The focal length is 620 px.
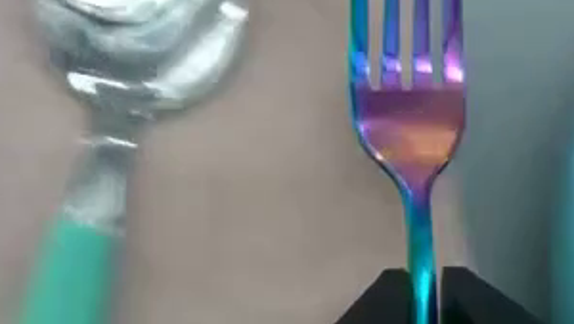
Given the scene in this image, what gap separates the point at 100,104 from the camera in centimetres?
13.5

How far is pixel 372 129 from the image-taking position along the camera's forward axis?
0.119 m

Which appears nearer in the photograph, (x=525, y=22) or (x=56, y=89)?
(x=56, y=89)

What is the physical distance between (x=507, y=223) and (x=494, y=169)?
0.052 ft

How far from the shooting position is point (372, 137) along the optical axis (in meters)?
0.118

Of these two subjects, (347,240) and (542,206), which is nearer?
(347,240)

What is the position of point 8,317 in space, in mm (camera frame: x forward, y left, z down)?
(114, 48, 27)

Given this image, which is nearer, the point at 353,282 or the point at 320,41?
the point at 353,282

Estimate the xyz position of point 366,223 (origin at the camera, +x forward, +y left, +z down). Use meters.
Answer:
(0.141, -0.019, 0.014)

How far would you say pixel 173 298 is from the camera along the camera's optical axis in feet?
0.403

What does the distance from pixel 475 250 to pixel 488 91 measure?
0.052 meters

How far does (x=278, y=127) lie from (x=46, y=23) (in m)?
0.052

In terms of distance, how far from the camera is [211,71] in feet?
0.468

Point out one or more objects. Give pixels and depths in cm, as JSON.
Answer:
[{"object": "fork", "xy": [404, 87], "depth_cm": 12.2}]

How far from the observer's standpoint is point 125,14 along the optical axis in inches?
5.17

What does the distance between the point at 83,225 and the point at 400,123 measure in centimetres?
6.3

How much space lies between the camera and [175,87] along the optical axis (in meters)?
0.137

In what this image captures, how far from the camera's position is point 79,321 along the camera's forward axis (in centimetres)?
11.0
